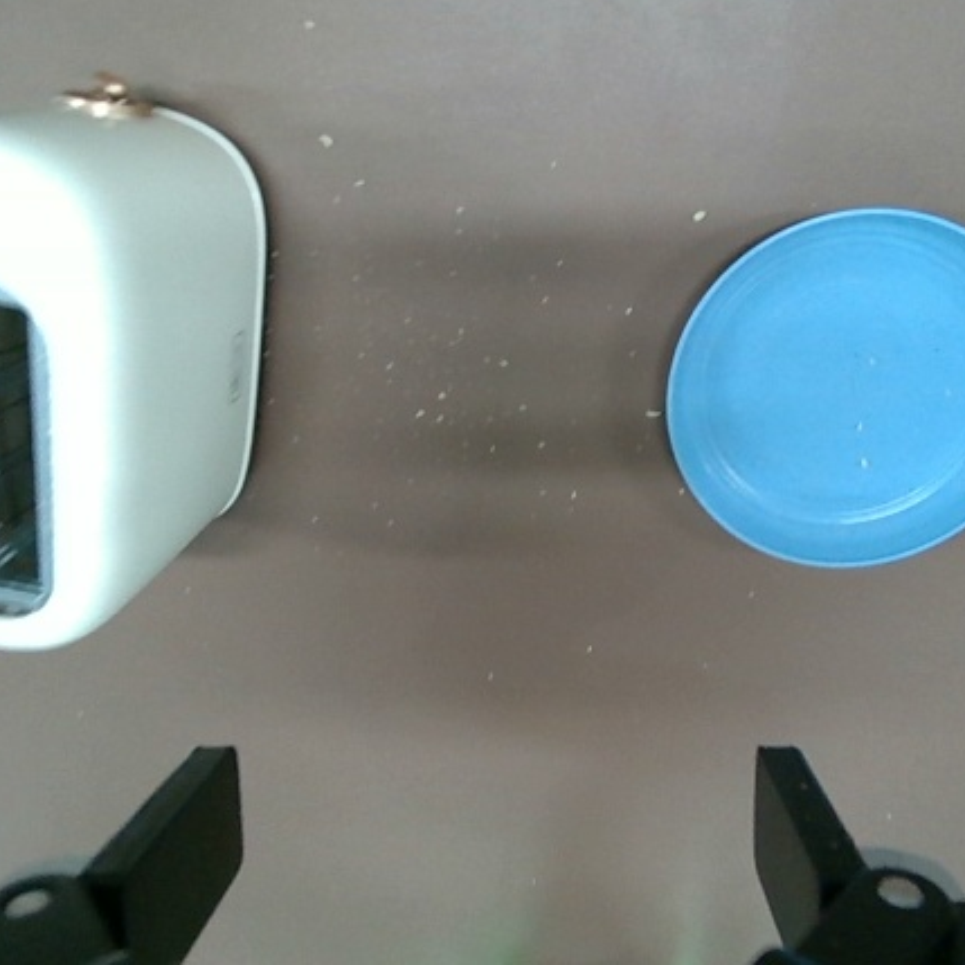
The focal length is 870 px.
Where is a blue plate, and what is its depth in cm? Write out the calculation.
Location: (864, 383)
Edge pixels: (860, 210), (860, 565)
Span in the image = 565 - 210 = 355 px
True span ≈ 19.8 cm
Depth = focal length · true span / span in the image = 870 · 19.8 / 355 = 48.5 cm
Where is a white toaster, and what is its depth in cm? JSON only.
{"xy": [41, 367], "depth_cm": 33.0}
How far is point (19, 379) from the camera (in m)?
0.364
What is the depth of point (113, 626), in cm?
56.9
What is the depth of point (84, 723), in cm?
60.1
